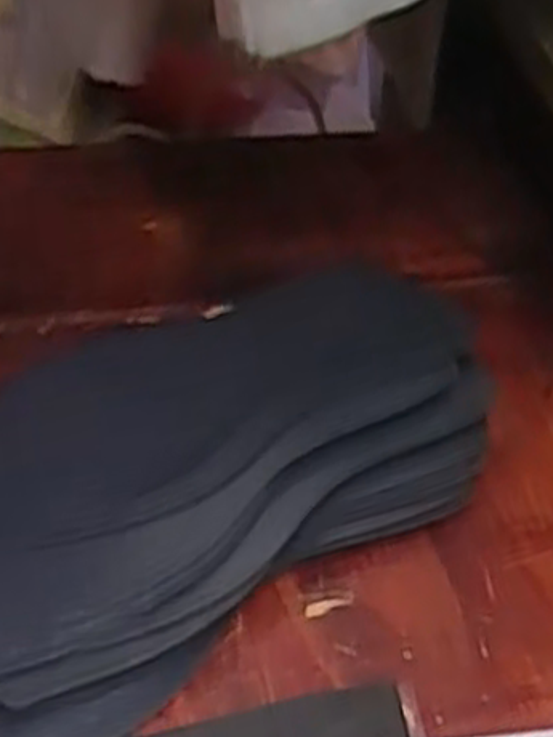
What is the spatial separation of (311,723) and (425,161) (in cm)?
50.7

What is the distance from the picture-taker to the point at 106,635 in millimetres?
493

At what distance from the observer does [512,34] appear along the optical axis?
845mm

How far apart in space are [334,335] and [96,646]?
238 mm

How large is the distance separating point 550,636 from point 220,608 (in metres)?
0.159

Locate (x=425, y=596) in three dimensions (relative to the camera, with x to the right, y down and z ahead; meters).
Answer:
(0.072, 0.110, 0.557)

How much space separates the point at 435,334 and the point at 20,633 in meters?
0.294

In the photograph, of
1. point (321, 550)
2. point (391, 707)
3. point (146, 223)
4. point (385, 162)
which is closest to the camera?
point (391, 707)

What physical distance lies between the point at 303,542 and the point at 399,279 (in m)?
0.235

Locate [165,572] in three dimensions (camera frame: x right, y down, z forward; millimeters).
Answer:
(-48, 89, 513)

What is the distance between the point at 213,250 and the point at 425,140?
0.227 meters

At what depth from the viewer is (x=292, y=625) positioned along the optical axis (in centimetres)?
55.0

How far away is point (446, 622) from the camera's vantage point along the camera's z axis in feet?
1.796

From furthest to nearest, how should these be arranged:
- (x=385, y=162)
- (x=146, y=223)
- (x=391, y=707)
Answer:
1. (x=385, y=162)
2. (x=146, y=223)
3. (x=391, y=707)

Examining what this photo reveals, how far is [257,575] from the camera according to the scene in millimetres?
541

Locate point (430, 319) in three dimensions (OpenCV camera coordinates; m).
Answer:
(0.089, -0.028, 0.687)

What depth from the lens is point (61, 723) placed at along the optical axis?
0.486 metres

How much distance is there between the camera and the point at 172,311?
70.8 centimetres

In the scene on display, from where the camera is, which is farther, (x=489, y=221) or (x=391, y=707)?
(x=489, y=221)

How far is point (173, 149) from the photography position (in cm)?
84.8

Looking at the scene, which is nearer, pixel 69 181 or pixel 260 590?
pixel 260 590

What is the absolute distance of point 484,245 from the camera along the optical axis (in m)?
0.819

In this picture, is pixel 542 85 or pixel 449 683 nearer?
pixel 449 683
